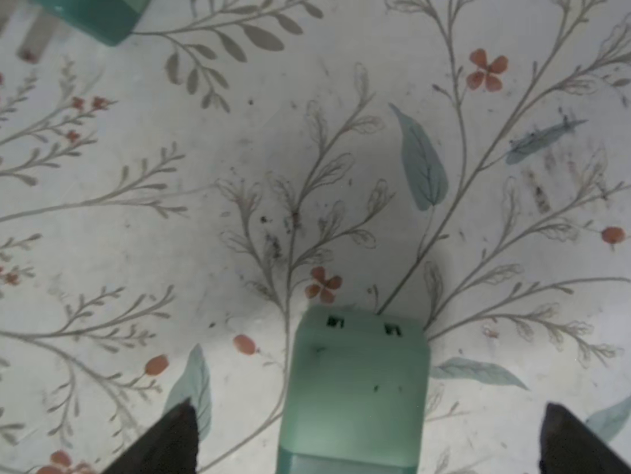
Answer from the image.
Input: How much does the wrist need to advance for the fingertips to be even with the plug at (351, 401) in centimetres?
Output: 1.3 centimeters.
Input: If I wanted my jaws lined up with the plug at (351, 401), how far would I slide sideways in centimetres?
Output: 0.4 centimeters to the left.
